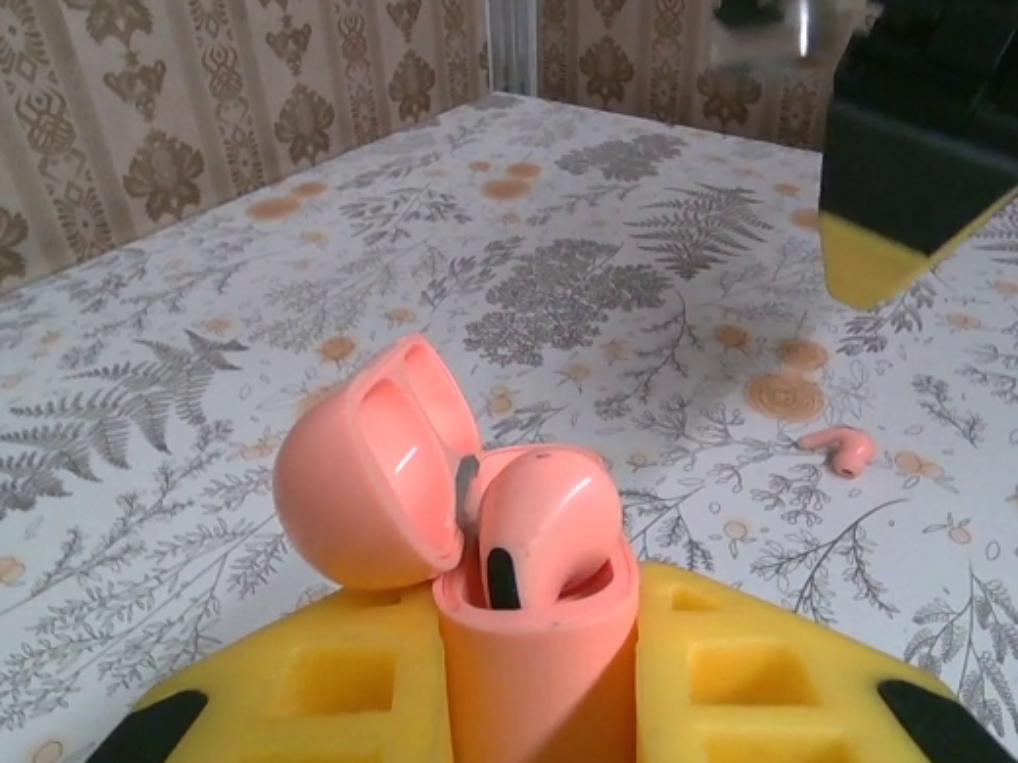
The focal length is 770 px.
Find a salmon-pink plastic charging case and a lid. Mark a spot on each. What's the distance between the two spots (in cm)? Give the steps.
Salmon-pink plastic charging case: pixel (541, 677), depth ≈ 7.0 cm
Lid: pixel (370, 458), depth ≈ 6.9 cm
Offset across the image ≈ 2.6 cm
Depth offset = 7.0 - 6.9 = 0.1 cm
Total distance = √(offset across the image² + depth offset²) = √(2.6² + 0.1²) = 2.6 cm
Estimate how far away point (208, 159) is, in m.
0.621
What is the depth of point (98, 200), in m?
0.558
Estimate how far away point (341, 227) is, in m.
0.560
